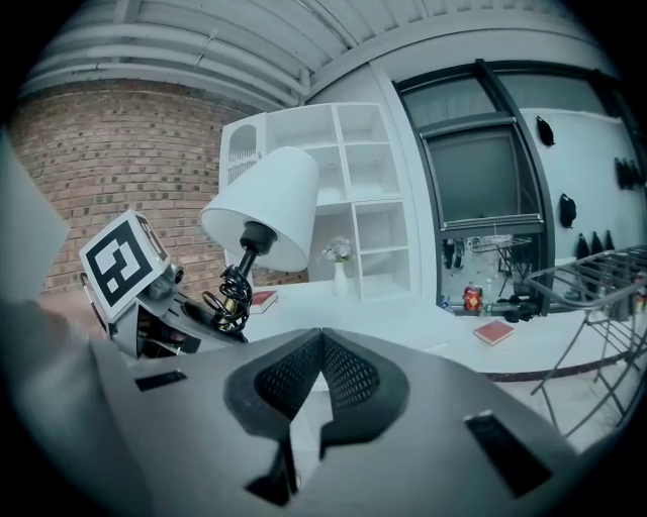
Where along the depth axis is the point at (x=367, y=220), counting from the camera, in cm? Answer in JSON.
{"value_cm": 95.8}
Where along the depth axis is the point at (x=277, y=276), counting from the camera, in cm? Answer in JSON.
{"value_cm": 127.9}
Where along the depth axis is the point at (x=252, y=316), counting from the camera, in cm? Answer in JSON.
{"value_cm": 69.3}
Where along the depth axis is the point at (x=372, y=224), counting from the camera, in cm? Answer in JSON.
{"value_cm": 95.5}
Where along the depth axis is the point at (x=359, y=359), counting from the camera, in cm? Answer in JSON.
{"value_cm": 6.9}
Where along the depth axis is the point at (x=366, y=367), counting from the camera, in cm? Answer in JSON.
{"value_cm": 6.4}
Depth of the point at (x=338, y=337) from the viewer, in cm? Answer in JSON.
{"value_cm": 9.1}
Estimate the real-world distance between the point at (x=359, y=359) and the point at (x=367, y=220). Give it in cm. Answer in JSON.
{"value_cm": 97.1}
